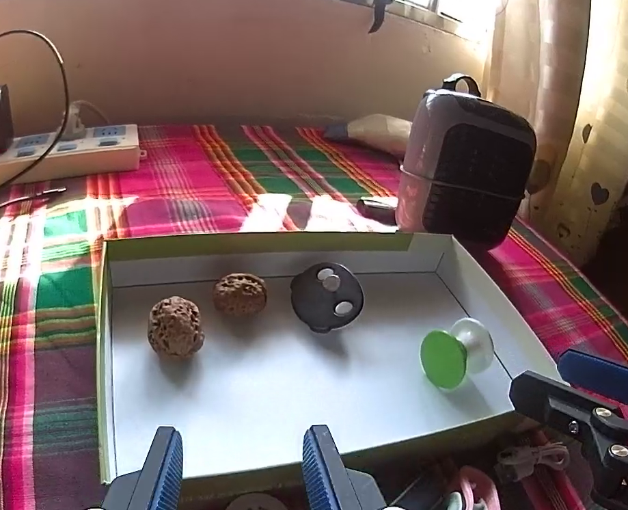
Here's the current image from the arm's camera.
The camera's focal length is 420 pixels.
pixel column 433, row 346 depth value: 225 millimeters
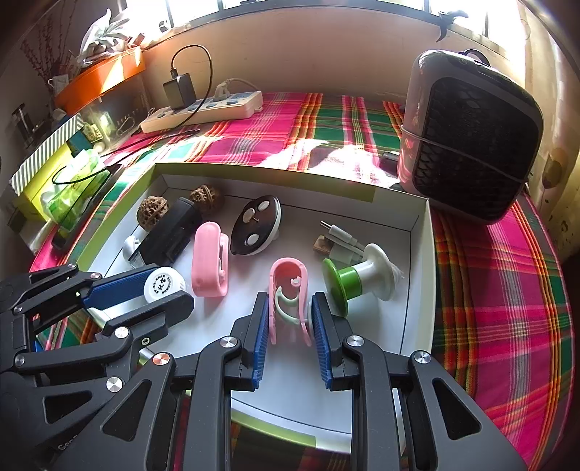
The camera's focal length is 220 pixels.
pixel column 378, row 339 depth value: 111 millimeters
